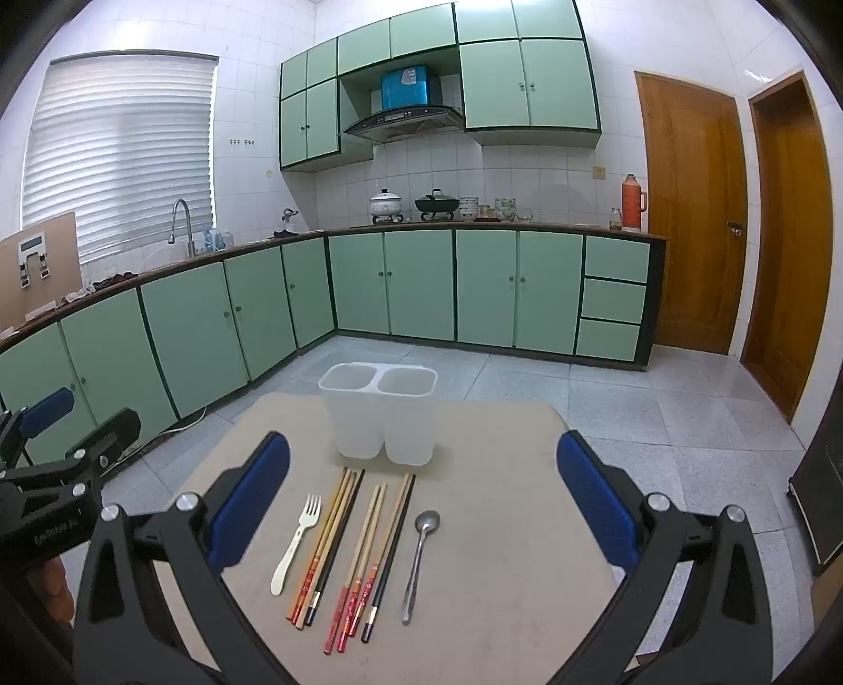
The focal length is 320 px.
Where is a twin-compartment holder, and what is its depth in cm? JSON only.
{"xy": [379, 405], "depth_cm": 39.9}
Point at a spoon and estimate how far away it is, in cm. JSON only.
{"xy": [428, 519], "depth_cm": 34.1}
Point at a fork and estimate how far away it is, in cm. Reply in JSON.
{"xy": [311, 510], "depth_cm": 35.3}
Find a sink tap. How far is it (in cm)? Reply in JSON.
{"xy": [191, 248], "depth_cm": 154.7}
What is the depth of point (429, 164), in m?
2.158
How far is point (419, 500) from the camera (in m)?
0.373
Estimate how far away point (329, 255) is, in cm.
217.6
